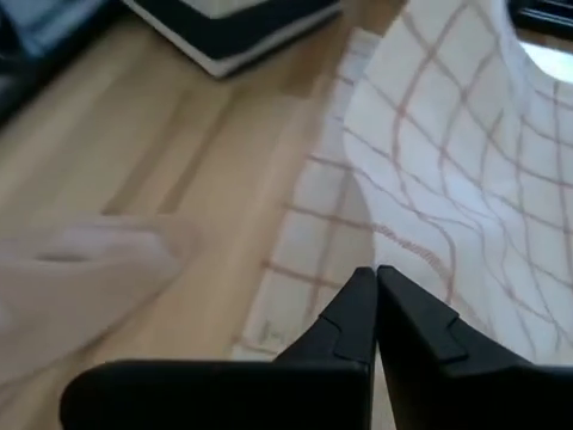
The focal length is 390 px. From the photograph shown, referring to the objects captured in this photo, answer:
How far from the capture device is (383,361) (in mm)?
88

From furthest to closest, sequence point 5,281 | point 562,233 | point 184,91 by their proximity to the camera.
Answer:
point 184,91, point 562,233, point 5,281

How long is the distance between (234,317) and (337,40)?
0.395 meters

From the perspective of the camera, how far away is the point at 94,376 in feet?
0.122

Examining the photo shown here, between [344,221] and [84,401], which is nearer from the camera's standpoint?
[84,401]

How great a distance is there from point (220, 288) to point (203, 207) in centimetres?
8.4

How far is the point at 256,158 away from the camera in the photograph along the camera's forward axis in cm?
40.2

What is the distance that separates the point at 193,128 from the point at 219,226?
128mm

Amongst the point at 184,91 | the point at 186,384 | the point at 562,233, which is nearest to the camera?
the point at 186,384

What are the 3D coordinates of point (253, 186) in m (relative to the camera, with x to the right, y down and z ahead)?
(-0.031, -0.027, 0.382)

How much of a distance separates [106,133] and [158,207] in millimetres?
114

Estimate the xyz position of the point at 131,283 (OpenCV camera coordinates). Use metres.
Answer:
(-0.123, 0.055, 0.325)

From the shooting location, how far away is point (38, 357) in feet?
0.937

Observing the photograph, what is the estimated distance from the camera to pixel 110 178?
15.18 inches

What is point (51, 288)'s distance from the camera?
300mm

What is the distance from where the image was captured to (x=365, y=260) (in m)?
0.339

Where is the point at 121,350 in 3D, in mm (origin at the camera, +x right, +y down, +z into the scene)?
(-121, 100, 297)

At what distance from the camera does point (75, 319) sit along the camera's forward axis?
298 mm

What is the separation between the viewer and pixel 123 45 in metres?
0.497

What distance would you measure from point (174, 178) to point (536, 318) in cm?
35.1

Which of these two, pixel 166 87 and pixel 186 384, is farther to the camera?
pixel 166 87

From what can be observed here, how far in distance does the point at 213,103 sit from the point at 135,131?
0.288 ft

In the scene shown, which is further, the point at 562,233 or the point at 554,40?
the point at 554,40
